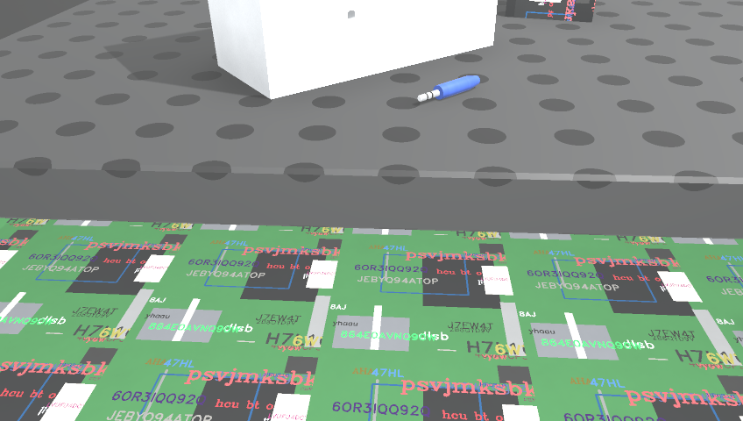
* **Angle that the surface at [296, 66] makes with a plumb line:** 0 deg
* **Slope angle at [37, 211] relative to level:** 90 deg
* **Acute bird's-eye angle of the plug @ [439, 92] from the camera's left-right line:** 39 deg
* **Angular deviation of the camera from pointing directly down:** 58 deg
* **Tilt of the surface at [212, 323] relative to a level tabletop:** 0 deg
